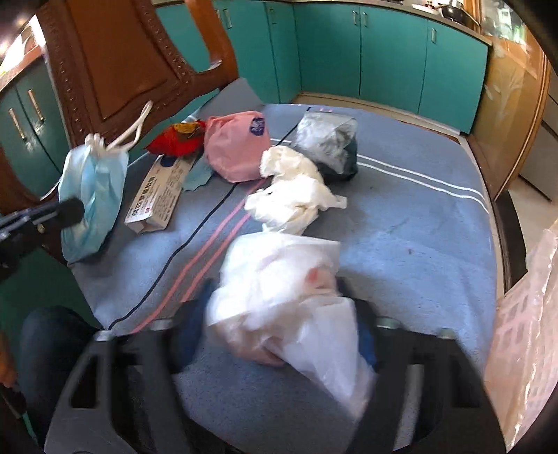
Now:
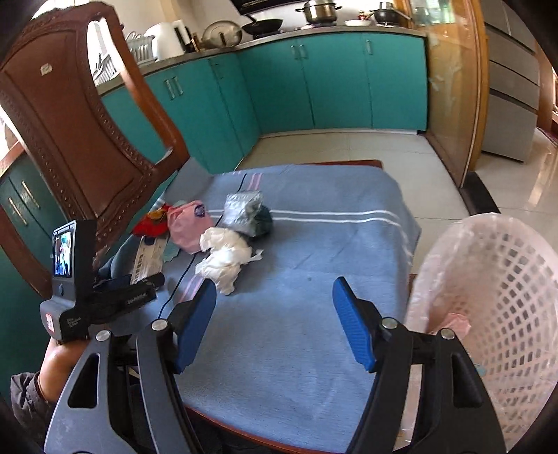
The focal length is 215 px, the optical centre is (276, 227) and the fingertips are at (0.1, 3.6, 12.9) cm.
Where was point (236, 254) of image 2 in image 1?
[319, 190]
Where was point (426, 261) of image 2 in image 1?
[536, 260]
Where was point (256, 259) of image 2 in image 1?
[340, 206]
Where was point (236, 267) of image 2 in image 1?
[314, 212]
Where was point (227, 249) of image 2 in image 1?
[309, 179]
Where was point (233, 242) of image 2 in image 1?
[312, 174]
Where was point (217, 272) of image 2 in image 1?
[287, 212]
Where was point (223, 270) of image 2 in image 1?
[296, 212]
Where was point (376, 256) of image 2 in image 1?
[476, 241]
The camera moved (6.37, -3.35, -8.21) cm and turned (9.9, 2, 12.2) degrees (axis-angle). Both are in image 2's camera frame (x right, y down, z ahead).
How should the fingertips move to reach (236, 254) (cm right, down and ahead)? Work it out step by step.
Match in image 1: (319, 190)
Lens distortion: small
With the camera's turn undone = (319, 190) rotated by (-9.9, -2, -12.2) degrees = (306, 220)
Shift in x = 306 - 236 = 70 px
Pixels from centre = 306 - 276 = 30 px
Depth = (focal length * move right - pixels from centre * move ahead) / shift = (215 * 6.37 - 30 * (-8.21)) / 70 = (1369.55 - (-246.3)) / 70 = 1615.85 / 70 = 23.1 cm
Right of the camera = (x - centre x) * depth / focal length = (236 - 276) * 23.1 / 215 = -4.3 cm
Down from the camera = (y - centre y) * depth / focal length = (254 - 227) * 23.1 / 215 = 2.9 cm
From the fingertips = (right, down, depth) - fingertips = (-4.3, 2.9, 23.1) - (0.1, 3.6, 12.9) = (-4.4, -0.7, 10.2) cm
Is that point where the fingertips would close? no
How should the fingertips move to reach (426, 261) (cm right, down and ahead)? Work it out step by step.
Match in image 1: (536, 260)
Lens distortion: too large to triangulate
Depth by eye ≈ 14.9 cm
Right of the camera ≈ 12.8 cm
Down from the camera ≈ 2.9 cm
From the fingertips = (right, down, depth) - fingertips = (12.8, 2.9, 14.9) - (0.1, 3.6, 12.9) = (12.7, -0.7, 2.0) cm
Is that point where the fingertips would close? no
